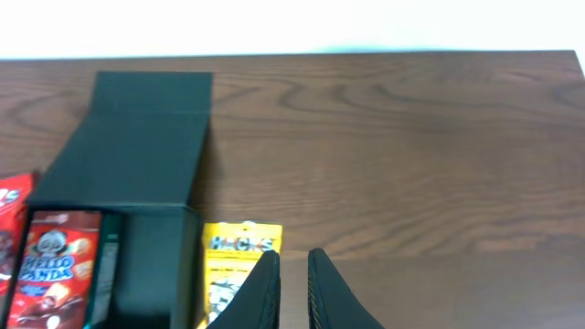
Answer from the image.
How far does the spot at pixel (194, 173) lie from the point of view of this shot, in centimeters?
40.5
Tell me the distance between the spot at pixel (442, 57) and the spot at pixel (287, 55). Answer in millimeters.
284
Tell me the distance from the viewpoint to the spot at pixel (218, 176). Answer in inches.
18.3
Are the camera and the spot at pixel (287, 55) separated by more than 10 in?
Yes.
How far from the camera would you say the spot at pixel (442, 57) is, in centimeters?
53.8
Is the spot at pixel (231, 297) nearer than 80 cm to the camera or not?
Yes.
